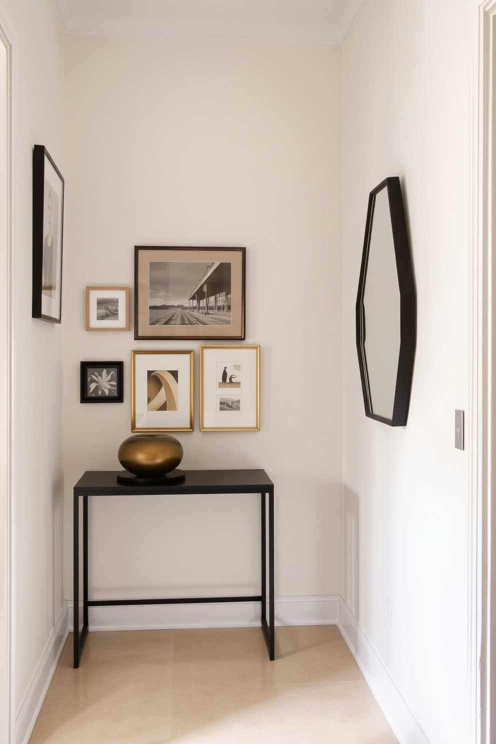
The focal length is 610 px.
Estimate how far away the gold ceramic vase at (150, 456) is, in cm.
257.6
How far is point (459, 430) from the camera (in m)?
1.64
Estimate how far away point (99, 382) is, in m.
2.88
